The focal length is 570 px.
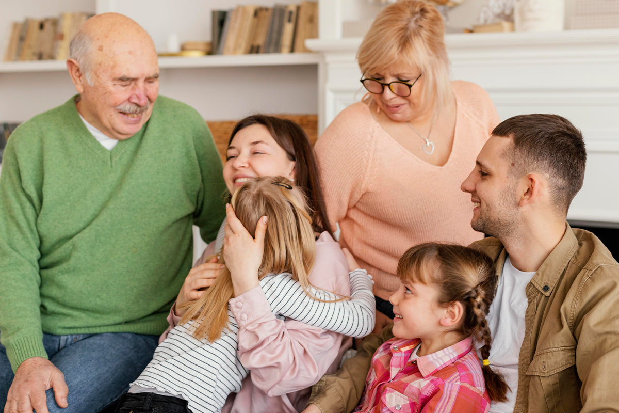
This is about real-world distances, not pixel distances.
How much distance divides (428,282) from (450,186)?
54cm

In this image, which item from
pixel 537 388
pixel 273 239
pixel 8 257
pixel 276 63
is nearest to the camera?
pixel 537 388

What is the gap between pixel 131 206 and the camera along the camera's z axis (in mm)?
1894

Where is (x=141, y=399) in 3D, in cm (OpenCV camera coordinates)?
(-41, 47, 140)

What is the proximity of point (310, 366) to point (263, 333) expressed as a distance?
0.16 metres

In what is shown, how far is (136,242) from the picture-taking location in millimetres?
1895

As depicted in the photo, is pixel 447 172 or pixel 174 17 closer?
pixel 447 172

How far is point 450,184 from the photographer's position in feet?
5.92

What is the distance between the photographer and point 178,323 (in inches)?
60.7

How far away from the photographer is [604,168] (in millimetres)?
2426

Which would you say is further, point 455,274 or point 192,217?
point 192,217

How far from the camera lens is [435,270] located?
1.35 m

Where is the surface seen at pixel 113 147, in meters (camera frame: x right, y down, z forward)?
(-0.67, -0.20, 1.94)

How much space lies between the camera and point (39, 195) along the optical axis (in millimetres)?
1869

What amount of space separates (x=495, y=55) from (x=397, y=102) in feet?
3.11

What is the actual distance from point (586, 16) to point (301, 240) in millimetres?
1701

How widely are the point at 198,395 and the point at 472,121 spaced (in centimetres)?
121

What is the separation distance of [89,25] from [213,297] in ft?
3.27

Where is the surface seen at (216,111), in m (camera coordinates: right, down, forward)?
(-0.58, -0.59, 3.54)

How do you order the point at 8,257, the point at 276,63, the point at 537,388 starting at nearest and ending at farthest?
the point at 537,388
the point at 8,257
the point at 276,63

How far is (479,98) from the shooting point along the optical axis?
194 cm

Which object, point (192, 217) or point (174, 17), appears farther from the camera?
point (174, 17)

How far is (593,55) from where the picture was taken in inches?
92.0
